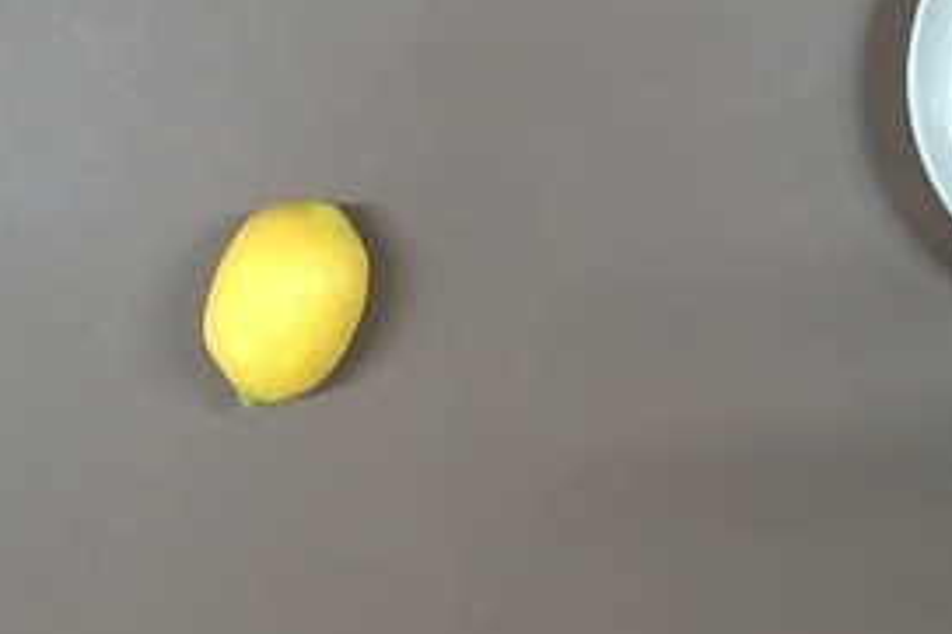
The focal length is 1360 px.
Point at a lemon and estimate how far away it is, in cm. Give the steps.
Pixel: (288, 292)
Edges: (238, 394), (333, 203)
Size in pixels = √((333 - 238)² + (394 - 203)²) = 213 px
Real size ≈ 8.8 cm
Distance from the camera = focal length × real size / size in pixels = 1360 × 8.8 / 213 = 56.2 cm
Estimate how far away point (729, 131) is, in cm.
59.5
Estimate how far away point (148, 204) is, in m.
0.598
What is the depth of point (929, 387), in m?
0.605
